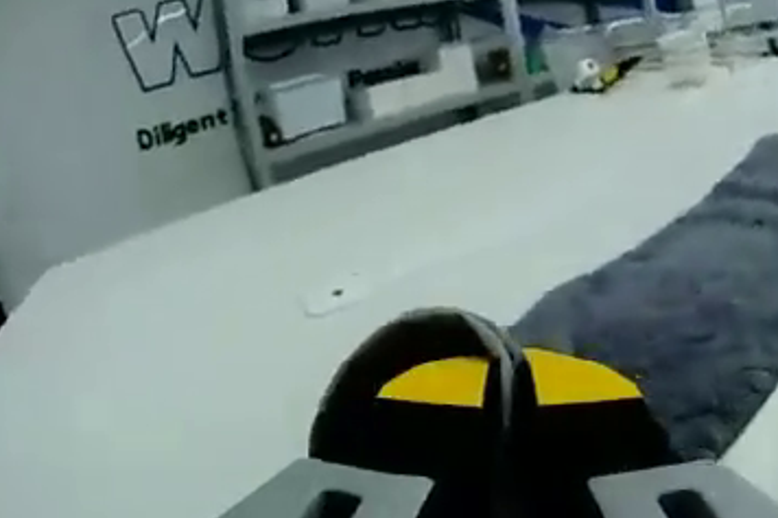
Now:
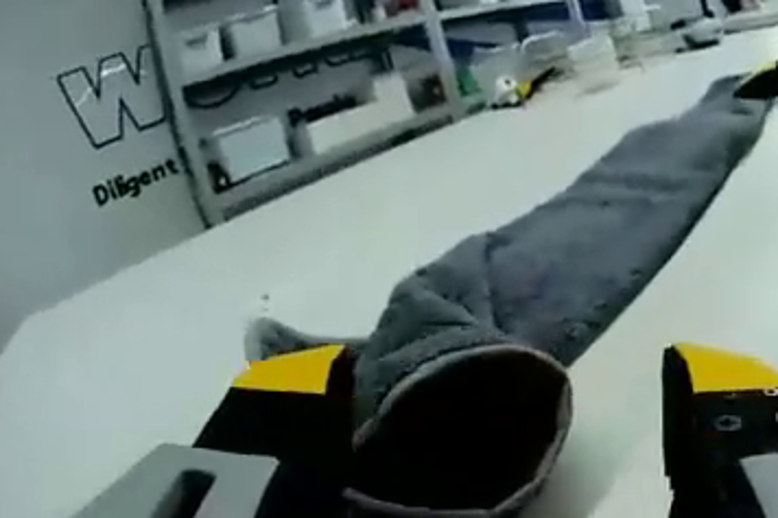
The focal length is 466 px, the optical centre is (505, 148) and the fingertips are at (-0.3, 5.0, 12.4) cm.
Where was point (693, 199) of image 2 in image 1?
out of view
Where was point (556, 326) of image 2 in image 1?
[737, 375]
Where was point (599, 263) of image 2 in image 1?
[770, 300]
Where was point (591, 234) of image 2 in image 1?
[751, 261]
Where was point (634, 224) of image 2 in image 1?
out of view
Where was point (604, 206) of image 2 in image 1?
[757, 226]
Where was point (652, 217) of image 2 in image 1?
out of view
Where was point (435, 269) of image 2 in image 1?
[583, 294]
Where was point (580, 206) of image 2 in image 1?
[728, 224]
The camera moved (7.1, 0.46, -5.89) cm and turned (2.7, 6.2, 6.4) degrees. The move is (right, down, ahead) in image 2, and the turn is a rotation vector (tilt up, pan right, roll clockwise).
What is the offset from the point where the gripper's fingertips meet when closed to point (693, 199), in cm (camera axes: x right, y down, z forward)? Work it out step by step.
Match in image 1: out of view, so can't triangulate
Depth by eye ~ 33.4 cm
Right of the camera ~ 14.4 cm
Down from the camera ~ 3.9 cm
Offset = (right, down, depth) - fingertips = (14.4, 3.9, 33.4) - (-0.3, 5.0, 12.4) = (14.7, -1.1, 21.0) cm
Between the fingers? no
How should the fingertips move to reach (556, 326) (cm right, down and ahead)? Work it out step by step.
Match in image 1: (737, 375)
Lens distortion: too large to triangulate
Depth by eye ~ 23.5 cm
Right of the camera ~ 2.7 cm
Down from the camera ~ 9.5 cm
Offset = (right, down, depth) - fingertips = (2.7, 9.5, 23.5) - (-0.3, 5.0, 12.4) = (3.0, 4.5, 11.1) cm
Between the fingers? no
